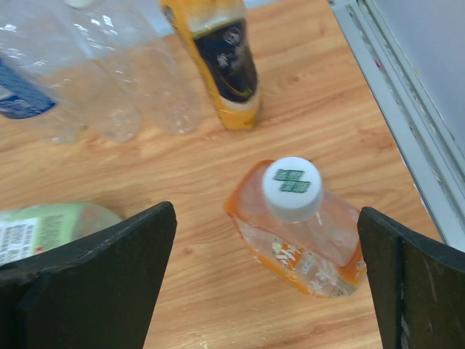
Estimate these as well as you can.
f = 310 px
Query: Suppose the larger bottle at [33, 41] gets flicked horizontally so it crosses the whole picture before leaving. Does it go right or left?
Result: right
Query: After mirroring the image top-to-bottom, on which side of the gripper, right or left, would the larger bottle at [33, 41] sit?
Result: left
